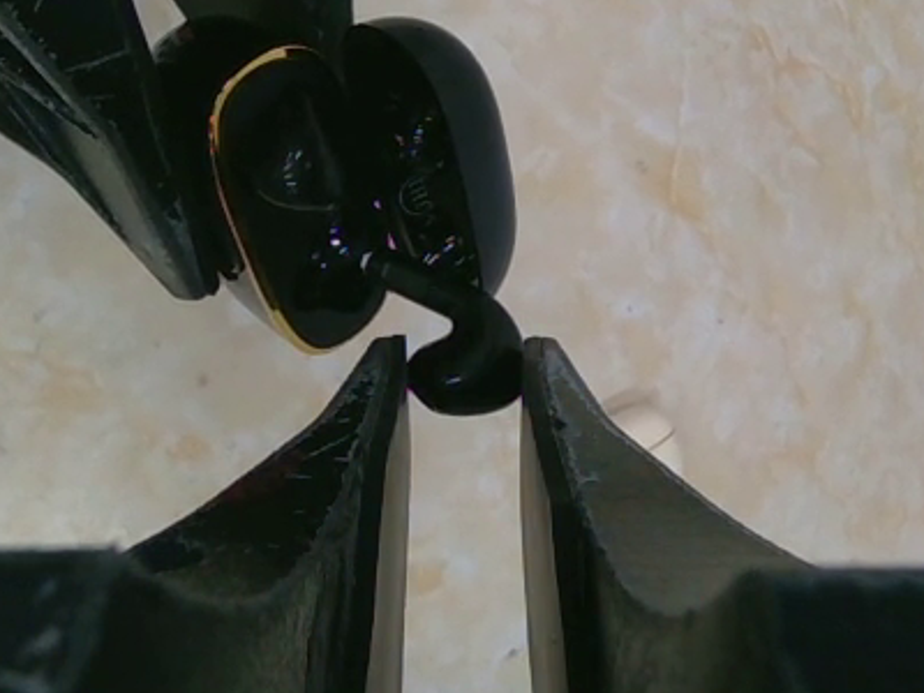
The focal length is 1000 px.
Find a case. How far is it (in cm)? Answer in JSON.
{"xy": [354, 190], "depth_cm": 14.1}
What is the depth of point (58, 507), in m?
0.344
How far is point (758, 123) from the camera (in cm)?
49.8
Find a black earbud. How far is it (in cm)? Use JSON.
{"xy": [460, 354], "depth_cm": 14.2}
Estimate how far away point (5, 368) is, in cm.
33.6
